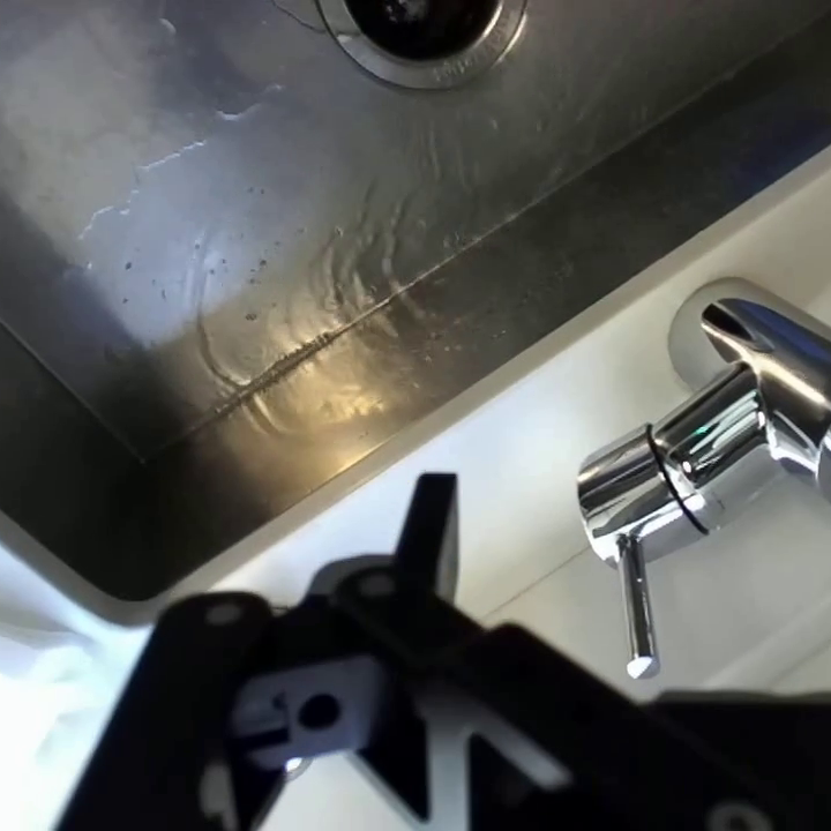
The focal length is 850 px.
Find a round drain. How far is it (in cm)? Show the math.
Pixel: (423, 42)
Endpoints: (339, 44), (510, 44)
Size in the image = 510 - 339 = 171 px
Real size ≈ 9.2 cm
Distance from the camera = focal length * real size / size in the image = 850 * 9.2 / 171 = 45.7 cm
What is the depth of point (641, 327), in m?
0.359
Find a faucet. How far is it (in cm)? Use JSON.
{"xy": [808, 411], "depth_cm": 29.3}
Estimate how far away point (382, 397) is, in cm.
43.8
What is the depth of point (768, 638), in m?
0.326
